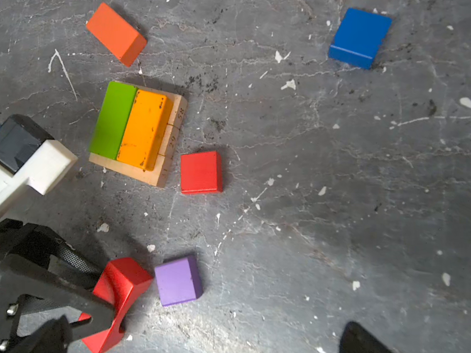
Query: If the gripper's shell got scuffed by the tilted red arch, which side, left or right in the camera's view, would the scuff least likely be on?
Result: right
Query: Would cropping away the left half of this picture keep the tilted red arch in view?
Result: no
